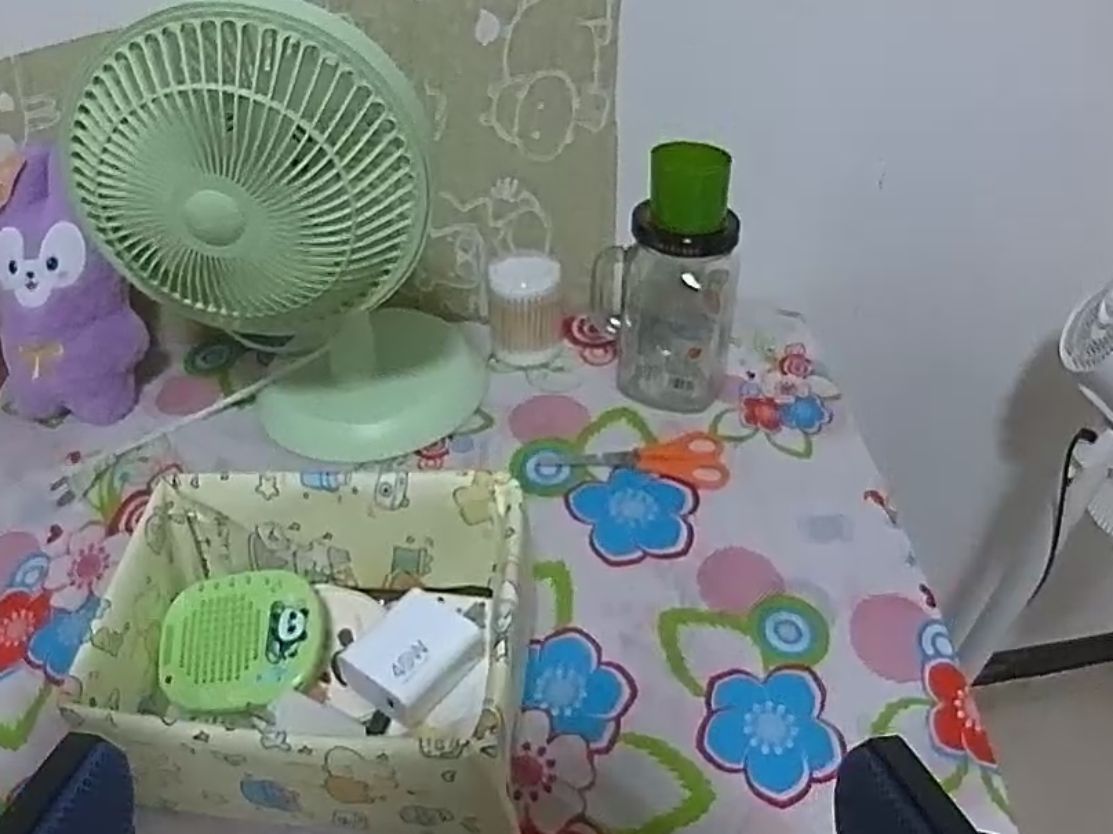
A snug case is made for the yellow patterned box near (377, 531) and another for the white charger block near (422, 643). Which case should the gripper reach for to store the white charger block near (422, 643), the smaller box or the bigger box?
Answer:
the smaller box
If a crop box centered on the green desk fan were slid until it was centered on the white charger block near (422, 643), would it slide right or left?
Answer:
right
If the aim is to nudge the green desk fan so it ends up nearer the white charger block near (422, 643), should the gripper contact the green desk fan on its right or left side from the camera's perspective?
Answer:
left
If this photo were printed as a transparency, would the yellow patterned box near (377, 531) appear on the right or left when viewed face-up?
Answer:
left
